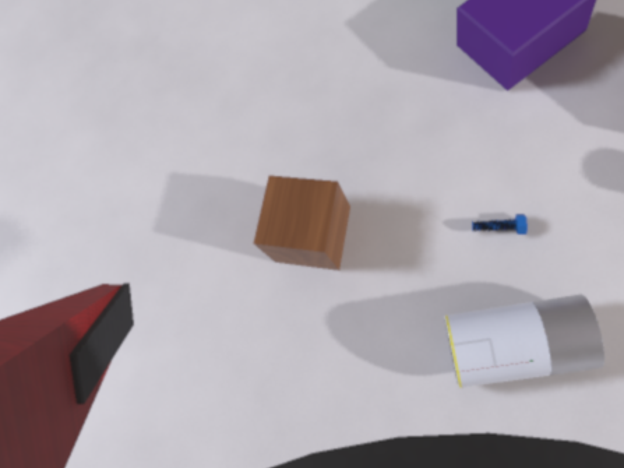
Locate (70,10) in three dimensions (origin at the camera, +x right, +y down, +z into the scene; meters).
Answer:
(-0.144, -0.133, 0.331)

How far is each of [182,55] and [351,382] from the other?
192mm

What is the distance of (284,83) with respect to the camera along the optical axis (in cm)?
28.0

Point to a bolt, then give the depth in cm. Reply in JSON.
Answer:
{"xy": [503, 225], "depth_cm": 22.7}

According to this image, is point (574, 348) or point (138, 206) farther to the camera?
point (138, 206)

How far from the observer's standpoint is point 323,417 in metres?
0.228

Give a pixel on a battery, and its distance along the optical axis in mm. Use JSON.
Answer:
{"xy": [525, 341], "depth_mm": 194}

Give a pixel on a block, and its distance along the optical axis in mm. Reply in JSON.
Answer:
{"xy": [525, 17], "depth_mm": 227}

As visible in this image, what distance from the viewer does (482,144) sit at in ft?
0.805

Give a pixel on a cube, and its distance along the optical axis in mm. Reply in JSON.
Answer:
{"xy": [303, 222], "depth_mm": 222}

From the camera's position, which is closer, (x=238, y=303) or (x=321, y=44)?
(x=238, y=303)

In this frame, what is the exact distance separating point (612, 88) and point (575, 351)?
0.396ft

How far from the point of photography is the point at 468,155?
0.245 metres

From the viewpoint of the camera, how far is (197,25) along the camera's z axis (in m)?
0.305

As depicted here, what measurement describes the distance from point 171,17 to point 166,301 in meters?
0.161

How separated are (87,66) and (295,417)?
22.2cm

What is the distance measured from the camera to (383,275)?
0.239 metres

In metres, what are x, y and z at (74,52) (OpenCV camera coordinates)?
(-0.136, -0.104, 0.320)

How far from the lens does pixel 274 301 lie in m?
0.247

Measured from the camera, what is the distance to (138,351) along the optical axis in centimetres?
25.5
